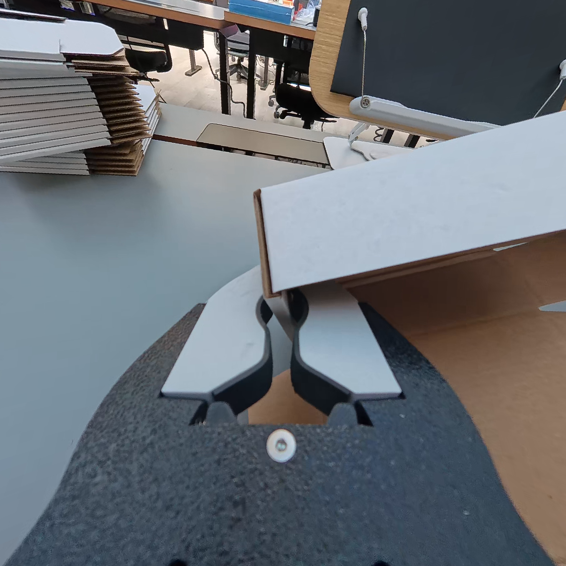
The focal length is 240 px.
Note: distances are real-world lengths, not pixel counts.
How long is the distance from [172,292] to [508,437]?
0.251 metres

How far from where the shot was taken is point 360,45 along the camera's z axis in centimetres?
28.4

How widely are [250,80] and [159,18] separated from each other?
54.8cm

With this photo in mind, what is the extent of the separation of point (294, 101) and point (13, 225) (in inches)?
77.32

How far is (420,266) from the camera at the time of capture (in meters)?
0.177

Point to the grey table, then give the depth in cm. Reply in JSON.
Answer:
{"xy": [122, 245], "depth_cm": 23.1}

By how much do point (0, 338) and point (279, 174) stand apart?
0.346 m

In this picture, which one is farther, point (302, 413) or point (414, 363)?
point (302, 413)

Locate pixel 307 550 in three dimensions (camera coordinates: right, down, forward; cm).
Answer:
(0.4, 4.2, 3.7)

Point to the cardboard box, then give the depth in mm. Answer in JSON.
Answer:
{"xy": [398, 220], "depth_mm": 79}

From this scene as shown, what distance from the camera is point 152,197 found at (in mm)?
285

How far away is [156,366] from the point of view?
0.069 meters

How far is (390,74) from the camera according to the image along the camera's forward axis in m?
0.290

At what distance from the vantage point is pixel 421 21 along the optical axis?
10.75 inches

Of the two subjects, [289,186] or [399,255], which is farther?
[289,186]

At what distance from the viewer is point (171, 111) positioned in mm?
467

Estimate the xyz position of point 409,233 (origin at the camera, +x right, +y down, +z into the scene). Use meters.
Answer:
(0.041, -0.016, 0.077)

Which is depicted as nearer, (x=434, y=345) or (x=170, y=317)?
(x=434, y=345)

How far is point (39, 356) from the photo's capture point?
0.158m
